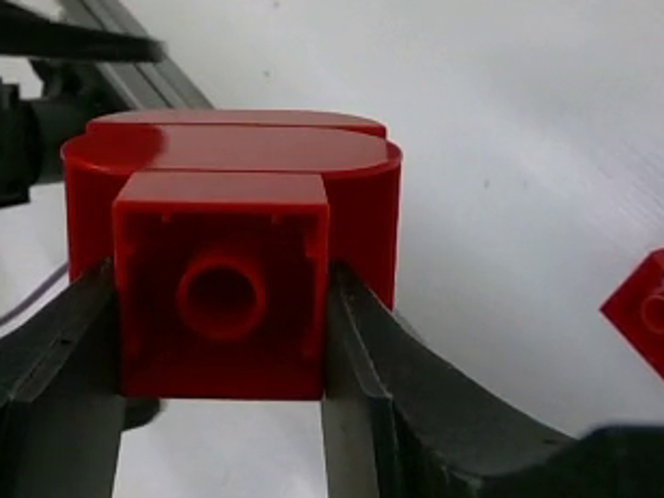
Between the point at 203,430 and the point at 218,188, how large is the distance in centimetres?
47.1

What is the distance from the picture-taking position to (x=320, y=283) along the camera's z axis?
0.125 metres

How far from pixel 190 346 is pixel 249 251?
1.7cm

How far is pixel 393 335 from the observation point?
0.346ft

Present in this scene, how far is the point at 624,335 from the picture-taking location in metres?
0.309

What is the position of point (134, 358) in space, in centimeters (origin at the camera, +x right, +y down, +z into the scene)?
(-3.0, 1.7, 12.8)

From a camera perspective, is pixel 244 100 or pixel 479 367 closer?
pixel 479 367

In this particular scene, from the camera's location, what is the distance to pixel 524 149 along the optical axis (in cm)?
35.2

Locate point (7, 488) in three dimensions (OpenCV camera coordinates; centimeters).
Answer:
(-2.8, 2.1, 7.4)

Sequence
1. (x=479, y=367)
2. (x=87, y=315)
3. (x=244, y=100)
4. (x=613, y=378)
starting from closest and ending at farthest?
1. (x=87, y=315)
2. (x=613, y=378)
3. (x=479, y=367)
4. (x=244, y=100)

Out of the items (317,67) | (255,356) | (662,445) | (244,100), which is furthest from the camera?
(244,100)

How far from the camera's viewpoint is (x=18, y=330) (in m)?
0.102

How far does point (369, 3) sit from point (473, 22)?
0.063 meters

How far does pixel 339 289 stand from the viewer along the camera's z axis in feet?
0.404

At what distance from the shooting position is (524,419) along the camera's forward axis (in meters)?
0.080

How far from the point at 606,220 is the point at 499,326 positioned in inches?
2.84

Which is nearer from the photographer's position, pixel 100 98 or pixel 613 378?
pixel 613 378

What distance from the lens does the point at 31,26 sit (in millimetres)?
180

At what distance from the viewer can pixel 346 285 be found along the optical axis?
0.125 m

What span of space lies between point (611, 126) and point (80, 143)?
229mm

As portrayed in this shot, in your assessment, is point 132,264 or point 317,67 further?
point 317,67

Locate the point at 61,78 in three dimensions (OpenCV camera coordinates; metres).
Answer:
(-0.206, -0.129, 0.620)

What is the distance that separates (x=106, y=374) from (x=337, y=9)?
33.3 cm
